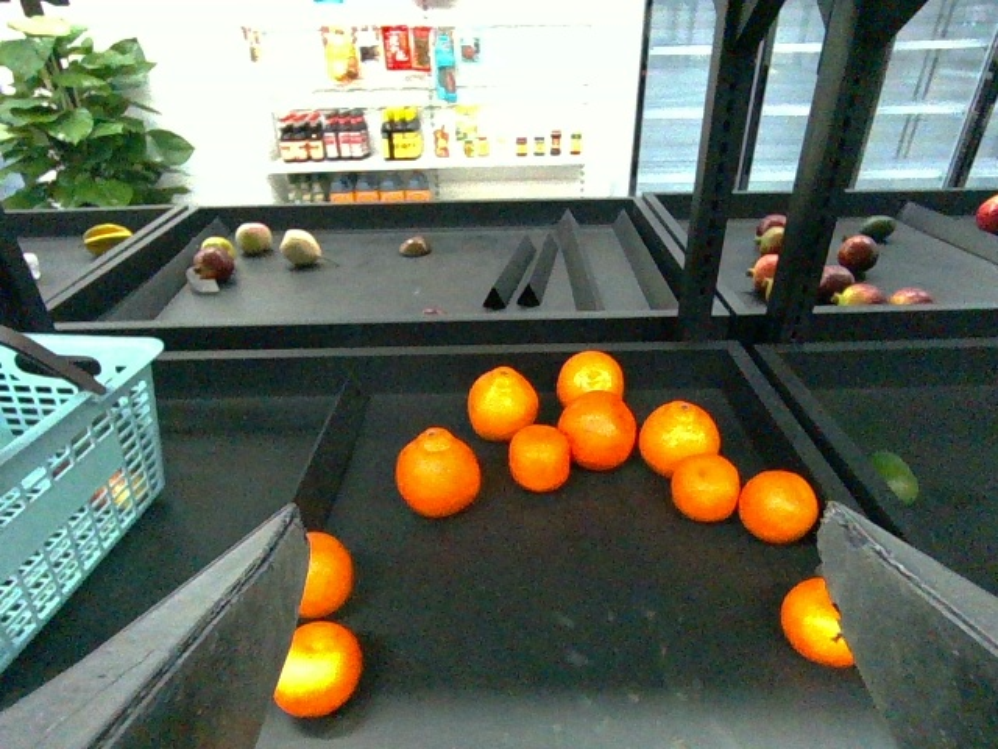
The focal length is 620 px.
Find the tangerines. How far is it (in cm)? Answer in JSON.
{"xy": [538, 447], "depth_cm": 72.9}
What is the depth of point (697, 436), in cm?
72.7
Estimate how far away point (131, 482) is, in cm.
67.9
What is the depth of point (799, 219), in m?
0.847
